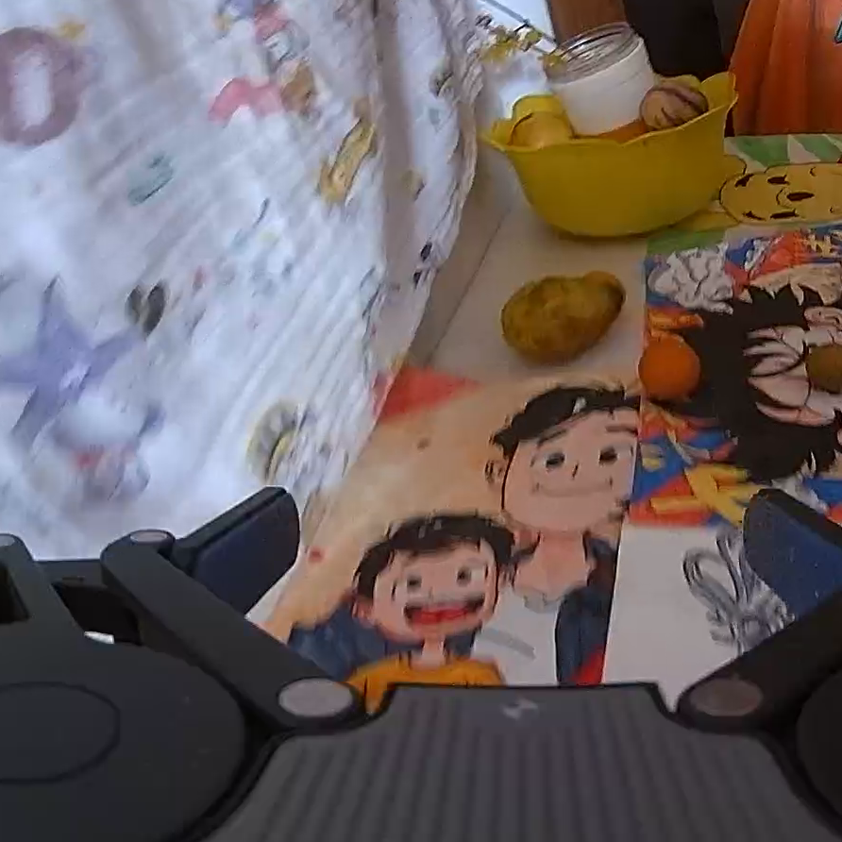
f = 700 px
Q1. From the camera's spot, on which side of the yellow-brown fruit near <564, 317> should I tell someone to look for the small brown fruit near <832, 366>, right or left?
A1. right

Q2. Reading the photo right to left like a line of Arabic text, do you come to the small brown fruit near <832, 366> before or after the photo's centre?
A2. before

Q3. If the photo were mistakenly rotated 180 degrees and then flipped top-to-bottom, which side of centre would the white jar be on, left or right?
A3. left

